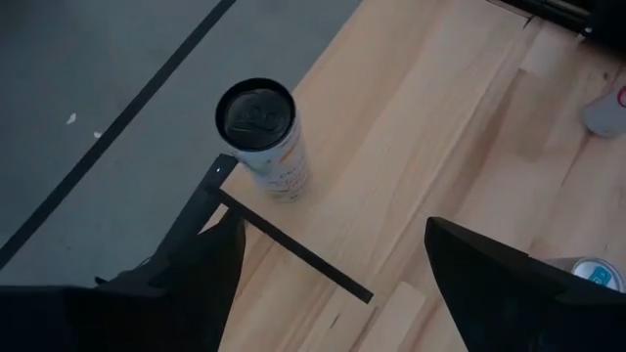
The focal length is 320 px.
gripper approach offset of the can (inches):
4
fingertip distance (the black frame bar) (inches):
9
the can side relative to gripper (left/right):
left
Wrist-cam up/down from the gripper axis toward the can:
up
